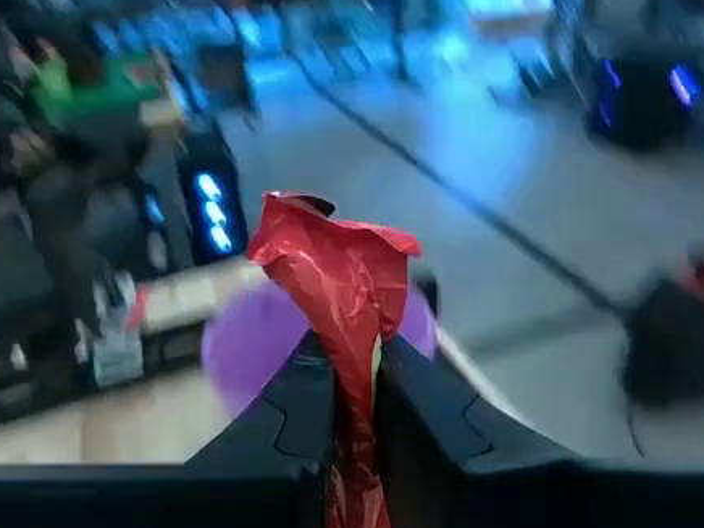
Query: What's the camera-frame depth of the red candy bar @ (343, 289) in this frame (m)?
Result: Close to 0.098 meters.
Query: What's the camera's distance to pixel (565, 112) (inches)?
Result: Roughly 145.4 inches.
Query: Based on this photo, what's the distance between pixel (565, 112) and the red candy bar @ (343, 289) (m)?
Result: roughly 4.012 meters
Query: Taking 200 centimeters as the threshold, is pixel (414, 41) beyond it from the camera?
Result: Yes.
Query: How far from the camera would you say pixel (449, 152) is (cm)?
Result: Estimated at 325.9 centimeters.
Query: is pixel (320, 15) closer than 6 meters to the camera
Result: Yes.
